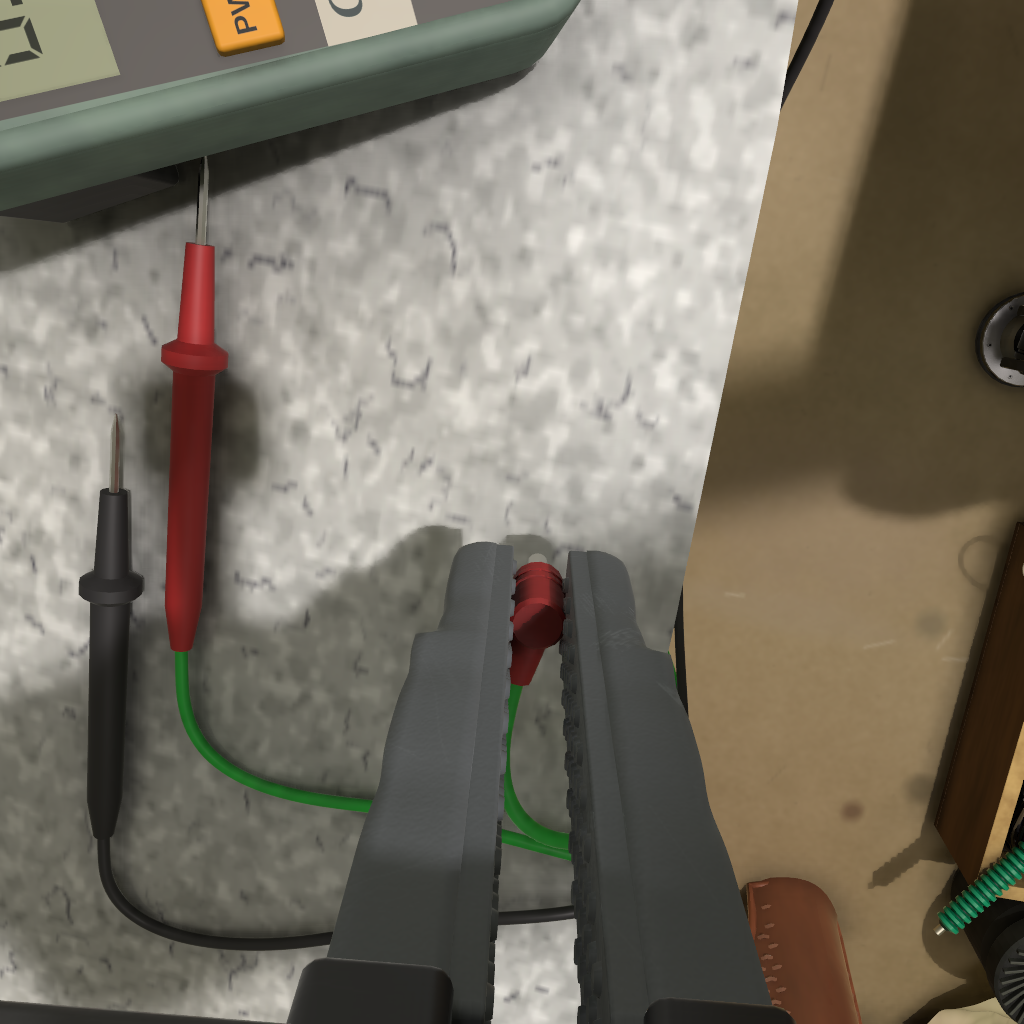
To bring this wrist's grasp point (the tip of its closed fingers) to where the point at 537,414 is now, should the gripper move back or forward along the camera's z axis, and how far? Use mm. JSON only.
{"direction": "forward", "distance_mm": 27}

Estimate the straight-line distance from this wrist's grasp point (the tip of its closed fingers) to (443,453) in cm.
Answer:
4.8

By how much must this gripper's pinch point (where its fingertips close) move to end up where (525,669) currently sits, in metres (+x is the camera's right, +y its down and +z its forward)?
(-0.003, 0.015, -0.009)

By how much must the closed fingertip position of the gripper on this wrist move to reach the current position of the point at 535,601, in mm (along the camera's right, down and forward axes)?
(-1, 1, -16)

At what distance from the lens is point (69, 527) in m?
0.217

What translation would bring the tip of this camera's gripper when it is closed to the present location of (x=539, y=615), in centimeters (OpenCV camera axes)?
(0.0, 0.4, -1.5)

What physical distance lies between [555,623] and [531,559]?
0.089ft

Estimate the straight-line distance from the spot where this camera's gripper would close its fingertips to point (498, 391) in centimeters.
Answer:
5.0

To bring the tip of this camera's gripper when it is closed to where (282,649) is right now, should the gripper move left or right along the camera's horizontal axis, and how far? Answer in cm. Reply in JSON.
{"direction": "left", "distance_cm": 6.3}

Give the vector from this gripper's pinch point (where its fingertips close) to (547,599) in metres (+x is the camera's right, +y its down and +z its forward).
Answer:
(0.001, 0.001, -0.015)

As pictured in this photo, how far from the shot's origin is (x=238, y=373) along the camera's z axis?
20.1 cm

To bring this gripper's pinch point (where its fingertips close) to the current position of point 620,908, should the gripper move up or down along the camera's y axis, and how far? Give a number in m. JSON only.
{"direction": "down", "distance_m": 0.023}

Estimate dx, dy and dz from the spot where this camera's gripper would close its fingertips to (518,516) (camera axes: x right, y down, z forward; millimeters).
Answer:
(-3, -13, 34)

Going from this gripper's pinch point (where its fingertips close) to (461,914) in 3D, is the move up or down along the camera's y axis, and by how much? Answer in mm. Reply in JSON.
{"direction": "down", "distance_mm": 23}

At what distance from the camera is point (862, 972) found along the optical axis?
42.44 inches

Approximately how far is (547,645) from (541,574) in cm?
1.4

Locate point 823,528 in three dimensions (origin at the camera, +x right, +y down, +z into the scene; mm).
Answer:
(342, 18, 943)

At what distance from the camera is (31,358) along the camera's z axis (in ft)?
0.679

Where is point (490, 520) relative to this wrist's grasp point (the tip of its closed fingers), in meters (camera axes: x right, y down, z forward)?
(-0.010, -0.012, 0.035)
